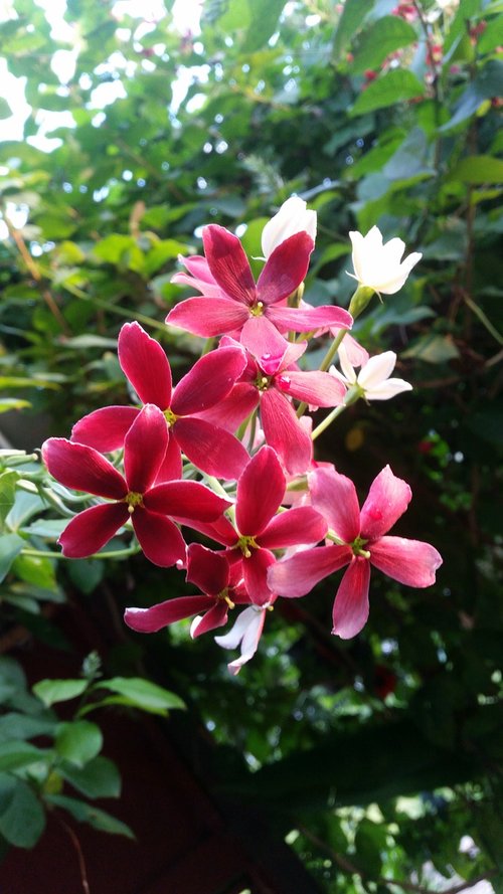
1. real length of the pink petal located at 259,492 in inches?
0.7 inches
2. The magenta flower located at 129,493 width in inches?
1.4 inches
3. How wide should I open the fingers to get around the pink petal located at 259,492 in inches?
0.4 inches
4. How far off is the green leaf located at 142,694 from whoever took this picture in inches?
13.7 inches
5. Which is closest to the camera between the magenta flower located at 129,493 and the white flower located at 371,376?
the magenta flower
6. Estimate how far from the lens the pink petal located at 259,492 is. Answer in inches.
8.0 inches
